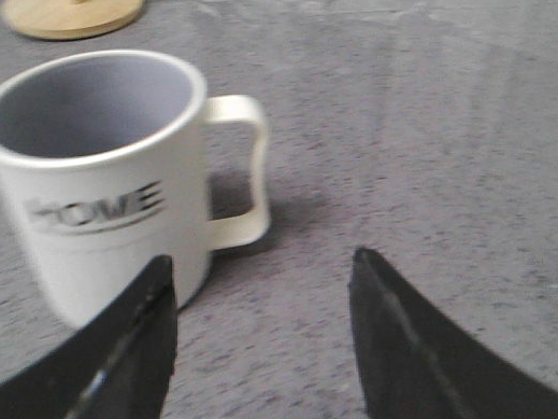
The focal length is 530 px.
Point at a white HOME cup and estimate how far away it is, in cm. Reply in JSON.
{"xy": [89, 139], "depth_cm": 24.4}
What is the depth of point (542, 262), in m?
0.254
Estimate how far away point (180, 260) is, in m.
0.223
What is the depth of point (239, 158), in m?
0.323
